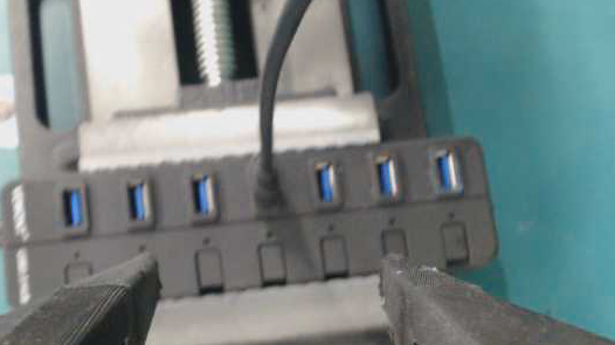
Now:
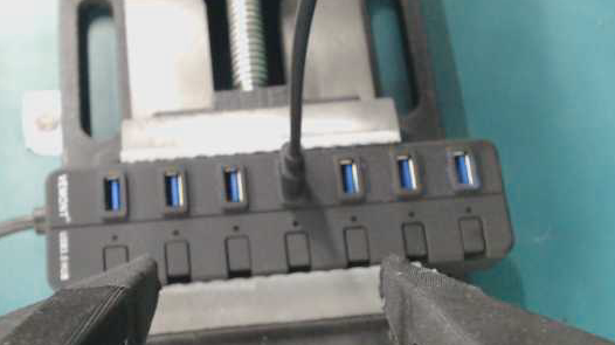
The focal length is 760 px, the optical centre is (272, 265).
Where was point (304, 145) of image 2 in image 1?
[277, 150]
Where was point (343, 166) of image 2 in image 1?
[319, 171]
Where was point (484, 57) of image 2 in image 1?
[467, 30]
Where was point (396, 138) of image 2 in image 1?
[376, 138]
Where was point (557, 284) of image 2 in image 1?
[539, 275]
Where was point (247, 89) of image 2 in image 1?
[214, 83]
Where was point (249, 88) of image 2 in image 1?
[217, 81]
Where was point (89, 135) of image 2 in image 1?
[47, 127]
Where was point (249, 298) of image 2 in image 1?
[222, 317]
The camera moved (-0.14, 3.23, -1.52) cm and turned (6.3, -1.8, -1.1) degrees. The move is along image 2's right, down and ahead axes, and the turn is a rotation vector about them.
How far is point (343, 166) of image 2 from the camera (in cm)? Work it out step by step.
Match in image 1: (319, 171)
Lens distortion: small
Corrected for the turn = (319, 171) rotated by (-6.3, 1.8, 1.1) degrees = (344, 256)
Shift in y = 256 - 166 = 90 px
Pixels from centre = 256 - 265 = -9 px
Depth = (focal length · move down - pixels from centre · move ahead) / shift = (760 · 3.23 - (-9) · (-1.52)) / 90 = (2454.8 - 13.68) / 90 = 2441.12 / 90 = 27.1 cm
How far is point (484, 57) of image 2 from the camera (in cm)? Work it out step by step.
Match in image 1: (467, 30)
Lens distortion: small
Corrected for the turn = (467, 30) rotated by (-6.3, 1.8, 1.1) degrees = (491, 121)
Shift in y = 121 - 57 = 64 px
Pixels from centre = 121 - 265 = -144 px
Depth = (focal length · move down - pixels from centre · move ahead) / shift = (760 · 3.23 - (-144) · (-1.52)) / 64 = (2454.8 - 218.88) / 64 = 2235.92 / 64 = 34.9 cm
